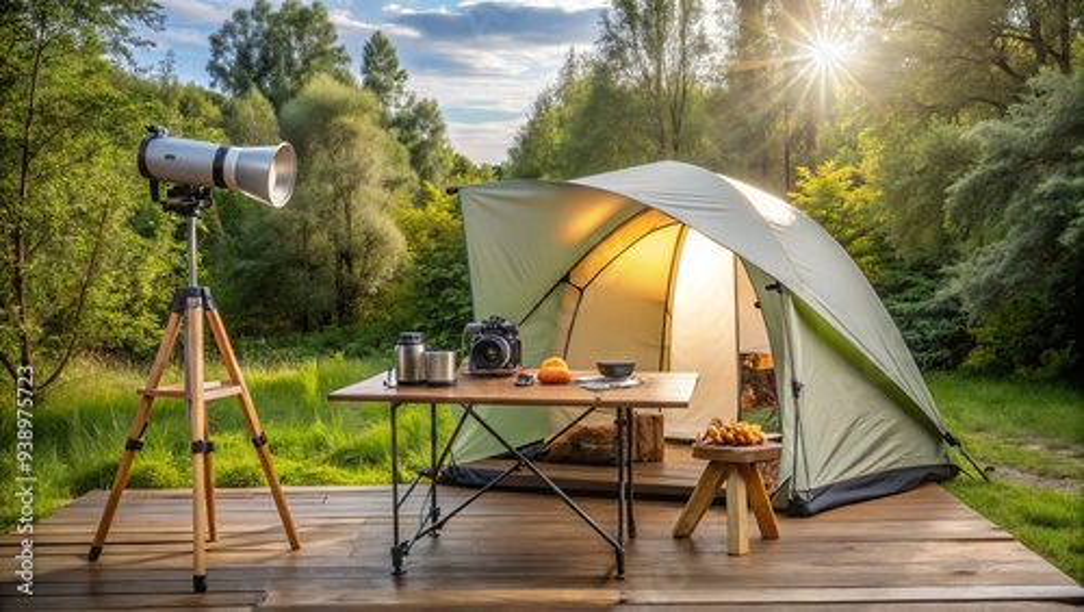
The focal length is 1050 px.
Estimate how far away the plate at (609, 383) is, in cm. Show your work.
Opposite edges: (573, 381), (644, 381)
True size ≈ 26.2 cm
Size in the image = 644 − 573 = 71 px
Depth = focal length × true size / size in the image = 1050 × 26.2 / 71 = 387.5 cm
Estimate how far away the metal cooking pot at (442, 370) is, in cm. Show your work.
Opposite edges: (440, 350), (440, 385)
True size ≈ 13.0 cm
Size in the image = 385 − 350 = 35 px
Depth = focal length × true size / size in the image = 1050 × 13.0 / 35 = 390.0 cm
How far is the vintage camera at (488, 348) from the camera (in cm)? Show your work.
Opposite edges: (492, 315), (492, 374)
True size ≈ 23.1 cm
Size in the image = 374 − 315 = 59 px
Depth = focal length × true size / size in the image = 1050 × 23.1 / 59 = 411.1 cm
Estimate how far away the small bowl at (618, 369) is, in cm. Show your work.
Opposite edges: (596, 366), (635, 366)
True size ≈ 15.0 cm
Size in the image = 635 − 596 = 39 px
Depth = focal length × true size / size in the image = 1050 × 15.0 / 39 = 403.8 cm
